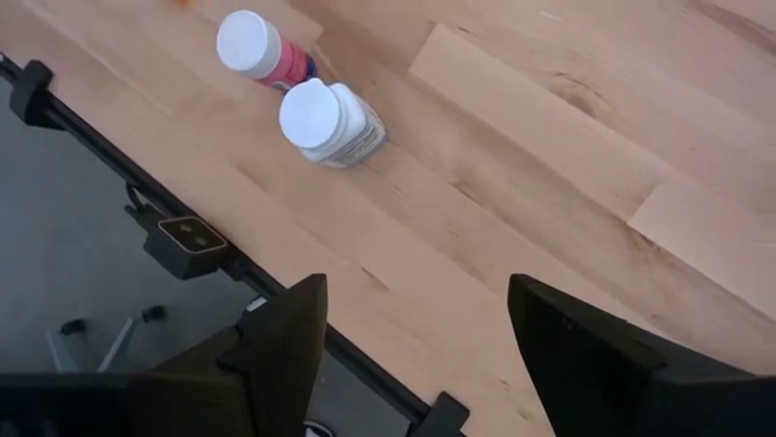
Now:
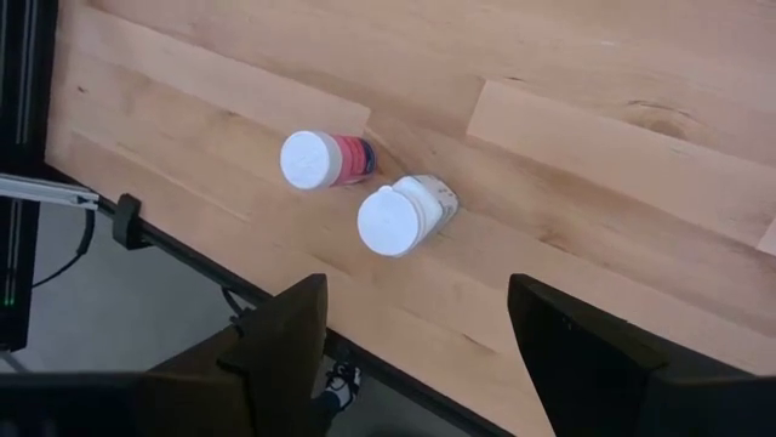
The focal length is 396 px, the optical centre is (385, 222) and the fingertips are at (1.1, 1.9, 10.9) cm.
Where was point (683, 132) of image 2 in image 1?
[593, 111]
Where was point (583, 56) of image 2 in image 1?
[527, 22]
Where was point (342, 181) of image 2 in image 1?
[277, 79]
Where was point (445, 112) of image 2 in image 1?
[393, 46]
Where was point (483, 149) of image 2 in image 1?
[420, 89]
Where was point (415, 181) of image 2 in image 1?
[347, 89]
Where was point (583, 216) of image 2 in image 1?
[494, 169]
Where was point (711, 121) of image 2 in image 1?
[617, 106]
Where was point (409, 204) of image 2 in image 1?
[334, 98]
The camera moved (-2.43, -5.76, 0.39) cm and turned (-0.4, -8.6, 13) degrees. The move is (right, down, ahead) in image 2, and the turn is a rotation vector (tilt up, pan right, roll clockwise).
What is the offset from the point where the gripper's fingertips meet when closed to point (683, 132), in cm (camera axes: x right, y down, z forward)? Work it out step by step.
Match in image 1: (593, 111)
Lens distortion: small
Without the rotation = (593, 111) rotated by (0.4, 8.6, -13) degrees = (641, 42)
Parallax in y = 42 - 132 = -90 px
Pixels from centre = 42 - 222 = -180 px
Depth = (focal length · move down - pixels from centre · move ahead) / parallax = (396 · (-5.76) - (-180) · 0.39) / (-90) = (-2280.96 - (-70.2)) / (-90) = -2210.76 / (-90) = 24.6 cm
Right of the camera ≈ 18.8 cm
Down from the camera ≈ -5.6 cm
From the fingertips = (right, down, depth) - fingertips = (18.8, -5.6, 24.6) - (1.1, 1.9, 10.9) = (17.7, -7.5, 13.7) cm
Is that point where the fingertips would close? no
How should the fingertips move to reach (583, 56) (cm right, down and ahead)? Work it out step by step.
Match in image 1: (527, 22)
Lens distortion: small
Without the rotation = (527, 22) rotated by (0.4, 8.6, -13) degrees = (545, -29)
Parallax in y = -29 - 56 = -85 px
Pixels from centre = -29 - 222 = -251 px
Depth = (focal length · move down - pixels from centre · move ahead) / parallax = (396 · (-5.76) - (-251) · 0.39) / (-85) = (-2280.96 - (-97.89)) / (-85) = -2183.07 / (-85) = 25.7 cm
Right of the camera ≈ 13.1 cm
Down from the camera ≈ -10.8 cm
From the fingertips = (right, down, depth) - fingertips = (13.1, -10.8, 25.7) - (1.1, 1.9, 10.9) = (12.0, -12.7, 14.8) cm
Is that point where the fingertips would close? no
